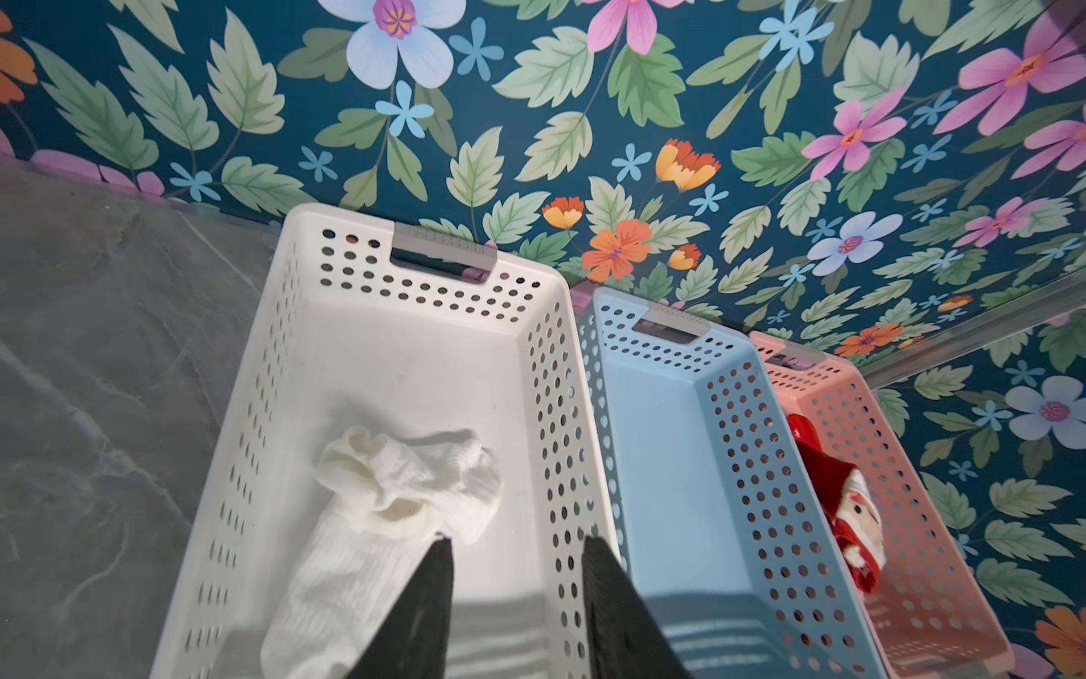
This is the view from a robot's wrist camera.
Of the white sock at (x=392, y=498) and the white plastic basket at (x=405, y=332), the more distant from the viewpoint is the white plastic basket.
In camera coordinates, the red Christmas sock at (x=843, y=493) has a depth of 0.331 m.
